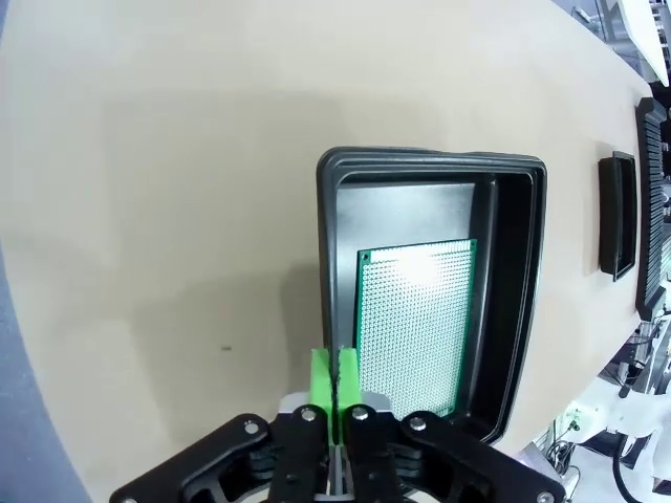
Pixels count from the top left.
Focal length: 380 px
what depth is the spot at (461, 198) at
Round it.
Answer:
Roughly 18 cm
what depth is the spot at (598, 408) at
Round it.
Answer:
Roughly 71 cm
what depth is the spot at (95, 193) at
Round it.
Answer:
Roughly 16 cm
